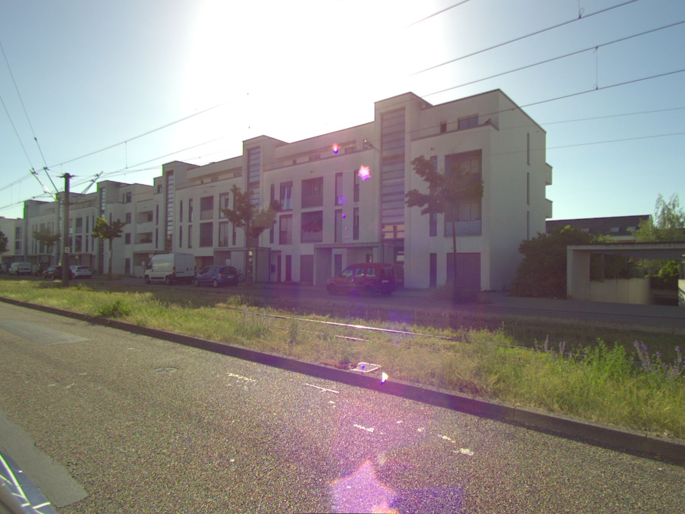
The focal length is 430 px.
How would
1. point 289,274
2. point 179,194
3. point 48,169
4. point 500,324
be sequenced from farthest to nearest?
point 179,194 → point 289,274 → point 48,169 → point 500,324

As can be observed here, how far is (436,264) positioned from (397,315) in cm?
1534

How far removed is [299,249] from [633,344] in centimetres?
2931

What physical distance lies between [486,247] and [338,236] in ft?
39.1

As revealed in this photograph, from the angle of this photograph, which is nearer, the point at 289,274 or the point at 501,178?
the point at 501,178

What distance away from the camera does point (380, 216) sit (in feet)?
101

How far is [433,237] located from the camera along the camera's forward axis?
2781 cm

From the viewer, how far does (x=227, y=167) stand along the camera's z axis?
45026 millimetres

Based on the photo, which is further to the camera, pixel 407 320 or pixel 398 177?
pixel 398 177

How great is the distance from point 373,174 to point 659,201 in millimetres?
39268

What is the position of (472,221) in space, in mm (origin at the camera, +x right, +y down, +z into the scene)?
(8009, -2117, 26265)

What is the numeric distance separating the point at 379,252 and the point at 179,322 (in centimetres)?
1860

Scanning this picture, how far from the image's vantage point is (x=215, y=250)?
3816cm

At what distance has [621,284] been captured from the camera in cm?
2725

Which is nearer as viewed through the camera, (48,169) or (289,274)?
(48,169)

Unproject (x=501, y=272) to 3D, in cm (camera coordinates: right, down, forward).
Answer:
(999, 93, 2668)

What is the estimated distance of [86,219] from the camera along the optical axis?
6486cm

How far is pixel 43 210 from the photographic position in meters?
79.7

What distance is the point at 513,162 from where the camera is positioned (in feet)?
94.5

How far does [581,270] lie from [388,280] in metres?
9.50

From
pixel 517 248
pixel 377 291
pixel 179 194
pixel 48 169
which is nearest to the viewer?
pixel 377 291

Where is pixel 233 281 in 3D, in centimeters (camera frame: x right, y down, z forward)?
(-782, 168, 3089)

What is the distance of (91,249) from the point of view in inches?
2493
